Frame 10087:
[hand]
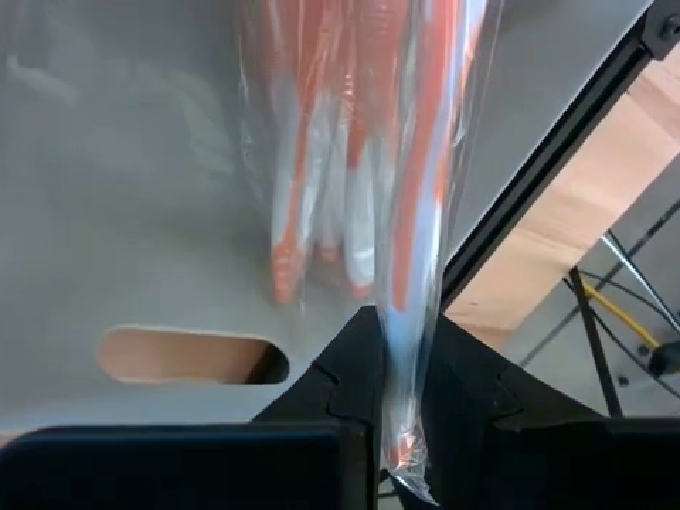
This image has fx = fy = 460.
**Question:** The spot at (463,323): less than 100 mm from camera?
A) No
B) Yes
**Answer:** A) No

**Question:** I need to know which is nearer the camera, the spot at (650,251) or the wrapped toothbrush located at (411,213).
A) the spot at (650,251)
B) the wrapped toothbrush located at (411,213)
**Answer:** B) the wrapped toothbrush located at (411,213)

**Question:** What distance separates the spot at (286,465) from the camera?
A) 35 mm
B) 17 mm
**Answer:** A) 35 mm

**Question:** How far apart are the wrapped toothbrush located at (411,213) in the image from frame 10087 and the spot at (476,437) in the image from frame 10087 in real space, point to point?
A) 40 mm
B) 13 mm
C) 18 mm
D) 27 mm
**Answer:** A) 40 mm

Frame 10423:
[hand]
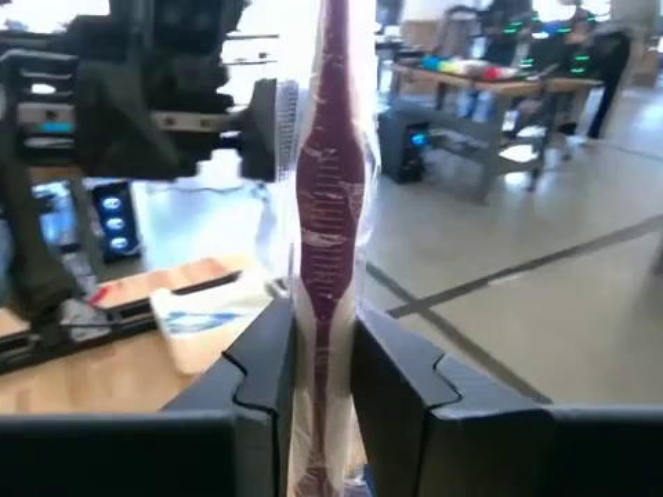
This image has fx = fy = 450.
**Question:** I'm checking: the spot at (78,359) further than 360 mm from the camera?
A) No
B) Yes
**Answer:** B) Yes

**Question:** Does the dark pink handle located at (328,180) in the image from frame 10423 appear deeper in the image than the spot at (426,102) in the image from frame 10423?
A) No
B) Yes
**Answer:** A) No

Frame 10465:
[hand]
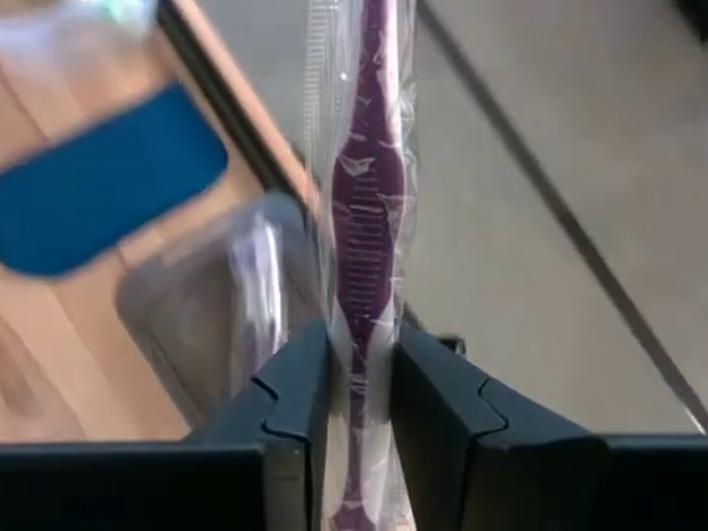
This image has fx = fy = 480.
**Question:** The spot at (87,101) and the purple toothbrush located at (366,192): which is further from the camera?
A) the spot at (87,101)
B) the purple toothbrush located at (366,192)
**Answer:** A) the spot at (87,101)

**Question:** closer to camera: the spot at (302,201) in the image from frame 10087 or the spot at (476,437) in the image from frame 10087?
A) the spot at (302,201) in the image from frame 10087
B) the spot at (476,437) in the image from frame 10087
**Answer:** B) the spot at (476,437) in the image from frame 10087

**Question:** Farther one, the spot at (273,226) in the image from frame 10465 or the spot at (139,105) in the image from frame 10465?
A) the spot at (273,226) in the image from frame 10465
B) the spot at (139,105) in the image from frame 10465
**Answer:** B) the spot at (139,105) in the image from frame 10465

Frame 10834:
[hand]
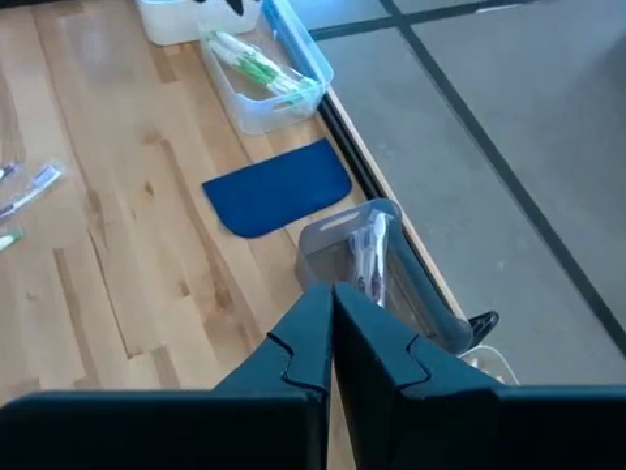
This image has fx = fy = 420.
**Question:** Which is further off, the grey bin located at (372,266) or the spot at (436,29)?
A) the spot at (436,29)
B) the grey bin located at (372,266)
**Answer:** A) the spot at (436,29)

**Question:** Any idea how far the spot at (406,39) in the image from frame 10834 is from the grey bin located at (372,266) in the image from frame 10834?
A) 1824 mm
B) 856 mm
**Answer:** A) 1824 mm

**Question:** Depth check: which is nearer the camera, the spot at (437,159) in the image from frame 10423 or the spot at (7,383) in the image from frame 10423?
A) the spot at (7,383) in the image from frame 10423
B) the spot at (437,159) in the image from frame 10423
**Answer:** A) the spot at (7,383) in the image from frame 10423

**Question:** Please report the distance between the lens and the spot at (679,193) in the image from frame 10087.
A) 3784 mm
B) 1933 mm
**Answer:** B) 1933 mm

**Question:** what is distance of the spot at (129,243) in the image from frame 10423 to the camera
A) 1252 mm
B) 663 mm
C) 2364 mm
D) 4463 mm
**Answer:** C) 2364 mm

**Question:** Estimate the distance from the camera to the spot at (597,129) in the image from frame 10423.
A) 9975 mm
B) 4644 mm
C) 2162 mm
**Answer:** B) 4644 mm

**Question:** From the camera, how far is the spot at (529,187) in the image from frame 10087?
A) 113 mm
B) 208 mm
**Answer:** B) 208 mm

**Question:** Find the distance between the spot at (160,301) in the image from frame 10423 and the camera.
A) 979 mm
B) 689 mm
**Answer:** B) 689 mm

